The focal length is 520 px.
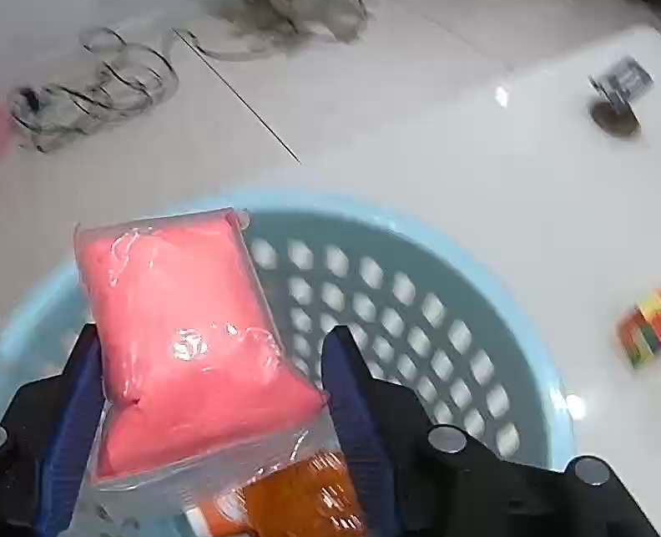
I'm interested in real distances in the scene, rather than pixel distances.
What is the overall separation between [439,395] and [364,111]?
1.16 meters

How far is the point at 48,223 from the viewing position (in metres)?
1.10

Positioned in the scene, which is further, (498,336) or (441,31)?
(441,31)

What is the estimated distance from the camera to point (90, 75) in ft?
4.71

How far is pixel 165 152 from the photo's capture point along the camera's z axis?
4.070 feet

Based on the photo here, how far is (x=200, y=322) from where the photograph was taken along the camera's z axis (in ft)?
0.35

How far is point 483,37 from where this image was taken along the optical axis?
1.59 meters

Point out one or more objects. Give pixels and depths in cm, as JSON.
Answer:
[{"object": "pink packet", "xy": [188, 334], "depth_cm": 10.4}]

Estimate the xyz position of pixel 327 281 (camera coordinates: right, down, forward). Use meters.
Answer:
(-0.002, 0.007, 0.296)

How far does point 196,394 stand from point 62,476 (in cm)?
3.3

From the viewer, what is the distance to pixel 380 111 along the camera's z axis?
1342 millimetres

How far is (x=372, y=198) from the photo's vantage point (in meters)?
0.61

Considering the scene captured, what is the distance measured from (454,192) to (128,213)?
31.54 inches

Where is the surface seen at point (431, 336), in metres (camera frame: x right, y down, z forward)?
(0.056, 0.037, 0.279)

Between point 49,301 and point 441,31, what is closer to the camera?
point 49,301

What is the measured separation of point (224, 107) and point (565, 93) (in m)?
0.93

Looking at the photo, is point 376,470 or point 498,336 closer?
point 376,470

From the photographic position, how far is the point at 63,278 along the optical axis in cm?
23.5
